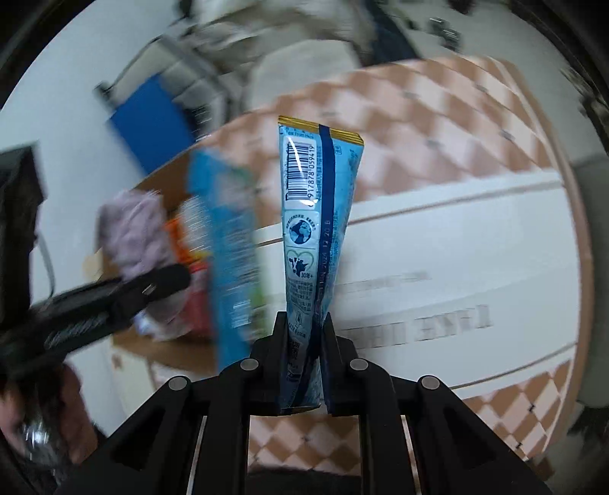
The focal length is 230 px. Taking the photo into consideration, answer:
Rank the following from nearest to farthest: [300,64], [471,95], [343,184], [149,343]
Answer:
[343,184]
[471,95]
[149,343]
[300,64]

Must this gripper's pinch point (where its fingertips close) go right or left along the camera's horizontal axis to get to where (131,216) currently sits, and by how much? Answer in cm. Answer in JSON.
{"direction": "left", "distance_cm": 11.5}

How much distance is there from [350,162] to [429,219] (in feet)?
0.67

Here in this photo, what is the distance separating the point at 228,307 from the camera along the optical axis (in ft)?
0.73

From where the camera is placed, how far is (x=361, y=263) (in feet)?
0.86

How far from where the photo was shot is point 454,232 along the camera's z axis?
220 millimetres

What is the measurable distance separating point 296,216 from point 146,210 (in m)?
0.12

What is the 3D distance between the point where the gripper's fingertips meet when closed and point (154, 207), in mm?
125

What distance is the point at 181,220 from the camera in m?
0.31

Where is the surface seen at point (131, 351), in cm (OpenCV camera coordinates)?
(-27.8, 15.2, 28.6)

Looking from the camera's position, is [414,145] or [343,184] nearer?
[343,184]

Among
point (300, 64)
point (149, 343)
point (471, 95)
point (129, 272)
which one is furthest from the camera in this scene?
point (300, 64)

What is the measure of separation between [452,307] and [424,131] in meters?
0.21

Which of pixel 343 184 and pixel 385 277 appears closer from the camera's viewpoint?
pixel 343 184

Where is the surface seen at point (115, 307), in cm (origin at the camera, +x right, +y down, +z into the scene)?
(-8.1, 2.2, 7.6)

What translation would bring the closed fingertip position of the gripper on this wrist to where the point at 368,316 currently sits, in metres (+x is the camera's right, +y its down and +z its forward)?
(0.076, 0.031, 0.129)

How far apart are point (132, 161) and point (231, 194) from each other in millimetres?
883

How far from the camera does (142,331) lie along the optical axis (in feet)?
1.25

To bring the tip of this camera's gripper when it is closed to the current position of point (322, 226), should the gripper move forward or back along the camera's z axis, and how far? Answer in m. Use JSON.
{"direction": "back", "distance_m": 0.053}

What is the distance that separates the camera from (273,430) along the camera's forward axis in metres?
0.31

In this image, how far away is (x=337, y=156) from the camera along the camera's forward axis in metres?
0.07

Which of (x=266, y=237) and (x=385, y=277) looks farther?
(x=266, y=237)

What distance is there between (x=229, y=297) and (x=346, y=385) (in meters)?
0.18

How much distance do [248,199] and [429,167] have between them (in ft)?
0.76

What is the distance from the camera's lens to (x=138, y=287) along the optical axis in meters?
0.10

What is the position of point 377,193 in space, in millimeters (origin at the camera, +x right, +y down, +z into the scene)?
(88, -75, 256)

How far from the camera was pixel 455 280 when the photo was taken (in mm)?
220
